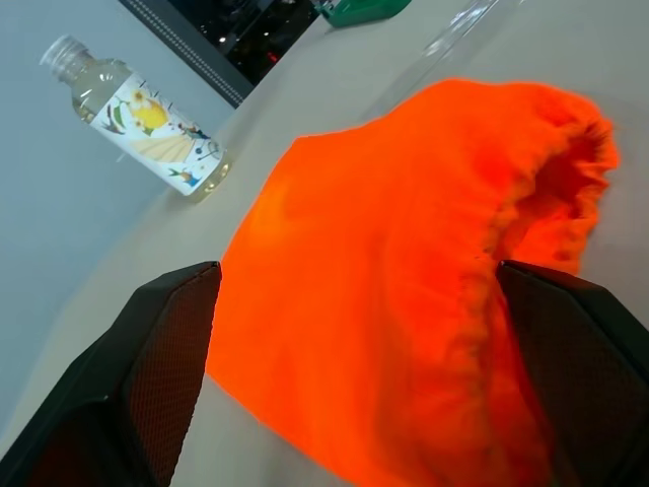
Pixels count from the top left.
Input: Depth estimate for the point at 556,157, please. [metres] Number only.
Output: 0.100
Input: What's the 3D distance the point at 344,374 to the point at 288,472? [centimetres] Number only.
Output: 4.3
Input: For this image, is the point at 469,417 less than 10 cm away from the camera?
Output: Yes.
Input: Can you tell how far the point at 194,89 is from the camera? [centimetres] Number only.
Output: 71.2
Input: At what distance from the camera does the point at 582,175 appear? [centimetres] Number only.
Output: 10.1
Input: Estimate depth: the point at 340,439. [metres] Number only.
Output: 0.104
